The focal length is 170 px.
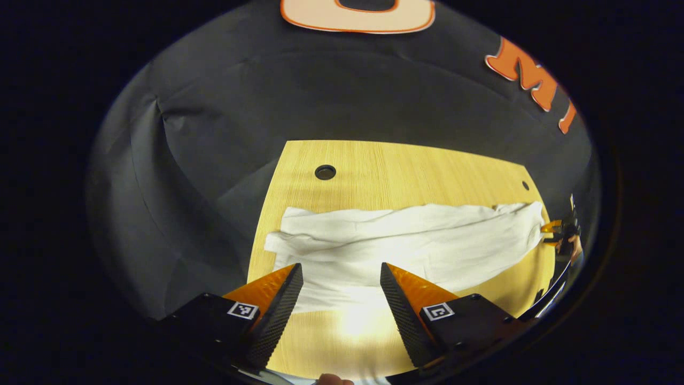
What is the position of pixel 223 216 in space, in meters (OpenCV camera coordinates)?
(-0.434, 0.090, 0.518)

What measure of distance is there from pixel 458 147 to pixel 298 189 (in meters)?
0.62

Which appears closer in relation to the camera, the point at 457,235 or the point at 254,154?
the point at 457,235

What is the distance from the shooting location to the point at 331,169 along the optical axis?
19.08 inches

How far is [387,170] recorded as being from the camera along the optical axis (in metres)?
0.49

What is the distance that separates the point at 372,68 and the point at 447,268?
543 mm

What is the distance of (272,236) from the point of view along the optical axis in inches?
13.53

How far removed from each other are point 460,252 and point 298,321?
0.39 m

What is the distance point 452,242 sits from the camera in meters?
0.33

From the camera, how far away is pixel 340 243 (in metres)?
0.34

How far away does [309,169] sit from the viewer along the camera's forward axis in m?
0.49

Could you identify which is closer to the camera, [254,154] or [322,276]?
[322,276]

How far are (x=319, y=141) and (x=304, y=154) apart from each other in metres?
0.09

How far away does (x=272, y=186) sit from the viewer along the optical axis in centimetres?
45.1

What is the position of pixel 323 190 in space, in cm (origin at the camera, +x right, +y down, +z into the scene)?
(-4.7, -1.5, 44.2)

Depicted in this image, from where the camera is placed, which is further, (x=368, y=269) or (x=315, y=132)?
(x=315, y=132)

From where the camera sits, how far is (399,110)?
416 millimetres

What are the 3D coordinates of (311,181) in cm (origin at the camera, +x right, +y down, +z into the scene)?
(-8.0, -4.4, 46.1)

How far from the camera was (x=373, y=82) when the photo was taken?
1.083 ft

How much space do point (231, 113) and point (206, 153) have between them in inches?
5.95

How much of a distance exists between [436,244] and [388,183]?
223mm
